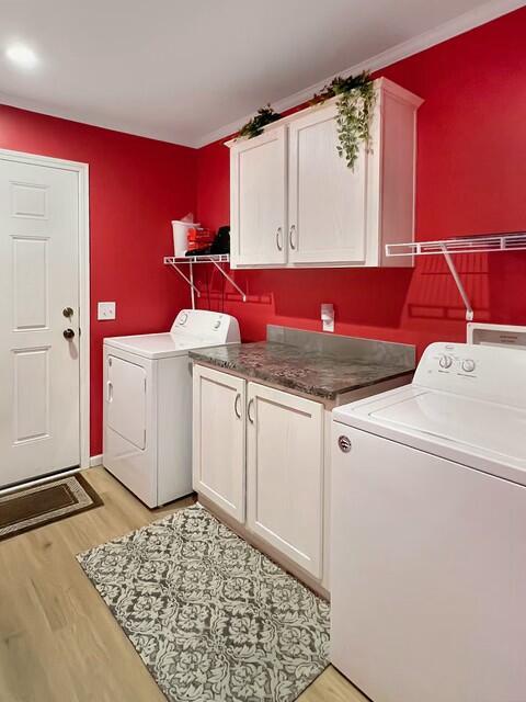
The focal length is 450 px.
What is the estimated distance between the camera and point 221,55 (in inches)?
83.5

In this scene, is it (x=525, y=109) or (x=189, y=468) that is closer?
(x=525, y=109)

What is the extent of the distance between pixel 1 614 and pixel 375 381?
68.9 inches

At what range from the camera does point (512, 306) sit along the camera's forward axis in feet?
5.69

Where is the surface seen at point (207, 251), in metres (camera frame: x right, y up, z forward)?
(-0.38, 0.67, 3.04)

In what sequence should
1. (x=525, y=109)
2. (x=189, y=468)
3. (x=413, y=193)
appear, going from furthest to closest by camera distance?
(x=189, y=468) > (x=413, y=193) > (x=525, y=109)

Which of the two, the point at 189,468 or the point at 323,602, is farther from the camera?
the point at 189,468

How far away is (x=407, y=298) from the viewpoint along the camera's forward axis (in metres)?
2.10

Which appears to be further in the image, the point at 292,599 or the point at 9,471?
the point at 9,471

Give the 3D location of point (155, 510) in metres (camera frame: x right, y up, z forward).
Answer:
(-0.62, -0.91, 2.57)

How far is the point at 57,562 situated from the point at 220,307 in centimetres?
189

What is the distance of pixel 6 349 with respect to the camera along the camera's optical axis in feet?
8.90

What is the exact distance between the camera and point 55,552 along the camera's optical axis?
85.5 inches

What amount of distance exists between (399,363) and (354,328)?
0.33 m

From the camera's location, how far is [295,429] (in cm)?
186

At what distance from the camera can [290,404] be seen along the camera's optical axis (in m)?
1.87

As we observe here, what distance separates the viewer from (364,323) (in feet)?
7.54

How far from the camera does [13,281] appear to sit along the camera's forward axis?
269 centimetres

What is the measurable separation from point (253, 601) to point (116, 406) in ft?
4.95

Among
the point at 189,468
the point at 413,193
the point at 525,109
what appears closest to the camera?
the point at 525,109

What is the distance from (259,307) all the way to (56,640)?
2.01 metres

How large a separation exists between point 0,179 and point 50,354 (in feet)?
3.51

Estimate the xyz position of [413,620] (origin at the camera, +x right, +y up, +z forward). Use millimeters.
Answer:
(422, -753, 1253)
